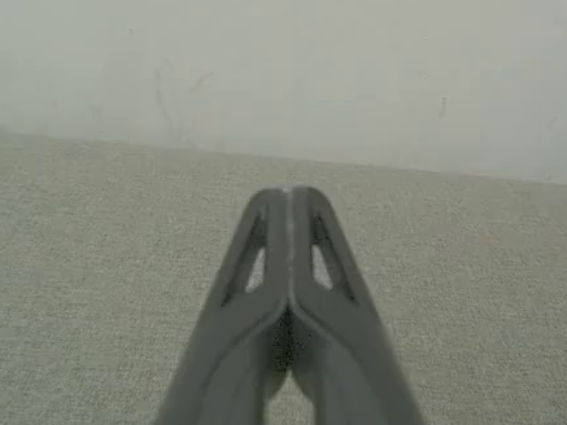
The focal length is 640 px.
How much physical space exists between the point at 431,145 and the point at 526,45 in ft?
0.425

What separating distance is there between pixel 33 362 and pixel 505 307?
21.5cm

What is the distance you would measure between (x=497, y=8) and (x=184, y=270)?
0.372 m

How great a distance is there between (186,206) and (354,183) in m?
0.113

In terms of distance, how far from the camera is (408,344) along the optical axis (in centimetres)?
29.2

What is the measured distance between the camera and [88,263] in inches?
13.03

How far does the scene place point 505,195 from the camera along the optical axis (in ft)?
1.393

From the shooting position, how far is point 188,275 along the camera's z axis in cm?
32.5

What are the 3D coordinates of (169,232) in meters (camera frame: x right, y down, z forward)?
(-0.062, 0.011, 0.358)

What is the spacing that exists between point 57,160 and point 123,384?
214 millimetres

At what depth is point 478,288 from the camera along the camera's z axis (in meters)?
0.330

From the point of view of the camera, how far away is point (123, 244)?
0.347m

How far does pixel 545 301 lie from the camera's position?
327 mm

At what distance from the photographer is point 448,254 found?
1.167 feet

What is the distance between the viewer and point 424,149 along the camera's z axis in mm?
618

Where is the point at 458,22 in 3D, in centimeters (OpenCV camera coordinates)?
(15.4, -16.6, 54.2)

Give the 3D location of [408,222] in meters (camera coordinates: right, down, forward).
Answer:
(0.074, 0.006, 0.384)

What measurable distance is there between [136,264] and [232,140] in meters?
0.310
